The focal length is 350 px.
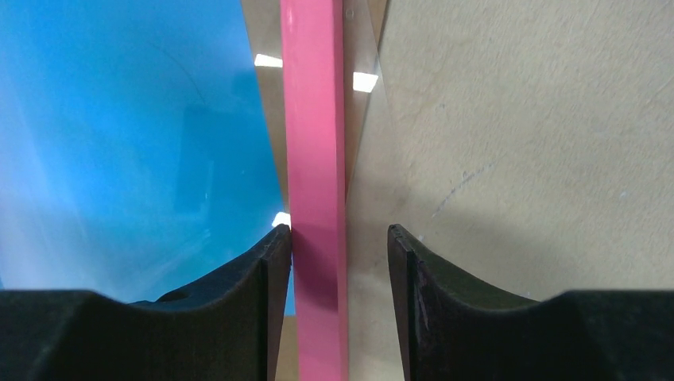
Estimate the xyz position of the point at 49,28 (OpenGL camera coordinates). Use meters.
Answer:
(-0.148, 0.085, -0.172)

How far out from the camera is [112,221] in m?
0.190

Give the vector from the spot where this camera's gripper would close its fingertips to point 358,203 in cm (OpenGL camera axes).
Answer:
(0.9, 1.2, -1.3)

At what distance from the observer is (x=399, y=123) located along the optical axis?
152 millimetres

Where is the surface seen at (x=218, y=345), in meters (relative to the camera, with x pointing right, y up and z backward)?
(-0.023, -0.027, -0.062)

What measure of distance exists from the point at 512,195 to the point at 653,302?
0.406ft

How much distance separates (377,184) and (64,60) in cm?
17.1

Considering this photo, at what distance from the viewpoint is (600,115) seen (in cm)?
13.7

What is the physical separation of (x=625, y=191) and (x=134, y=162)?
0.754 ft

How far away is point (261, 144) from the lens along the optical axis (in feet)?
0.539

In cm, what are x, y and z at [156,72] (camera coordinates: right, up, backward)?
(-9.1, 6.0, -16.7)

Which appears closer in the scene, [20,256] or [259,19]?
[259,19]

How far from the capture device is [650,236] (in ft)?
0.469

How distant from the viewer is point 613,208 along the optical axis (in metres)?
0.143

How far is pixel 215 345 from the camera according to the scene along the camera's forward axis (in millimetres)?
61

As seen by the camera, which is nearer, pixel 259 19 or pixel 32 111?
pixel 259 19

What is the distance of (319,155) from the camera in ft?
0.453

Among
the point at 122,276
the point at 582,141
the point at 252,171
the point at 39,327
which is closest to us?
the point at 39,327

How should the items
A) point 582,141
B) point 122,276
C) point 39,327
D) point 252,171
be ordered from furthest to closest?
point 122,276, point 252,171, point 582,141, point 39,327

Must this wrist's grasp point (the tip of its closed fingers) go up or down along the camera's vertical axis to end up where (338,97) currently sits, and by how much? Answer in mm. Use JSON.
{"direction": "up", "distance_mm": 55}

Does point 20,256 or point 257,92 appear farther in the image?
point 20,256

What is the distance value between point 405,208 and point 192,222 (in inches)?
4.33

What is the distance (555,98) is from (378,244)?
0.097 m

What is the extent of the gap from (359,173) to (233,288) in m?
0.092

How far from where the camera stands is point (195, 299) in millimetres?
70

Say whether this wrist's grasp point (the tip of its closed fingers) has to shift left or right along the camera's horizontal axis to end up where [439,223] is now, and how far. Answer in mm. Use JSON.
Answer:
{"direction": "right", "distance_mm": 46}

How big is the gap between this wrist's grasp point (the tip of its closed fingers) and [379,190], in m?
0.027
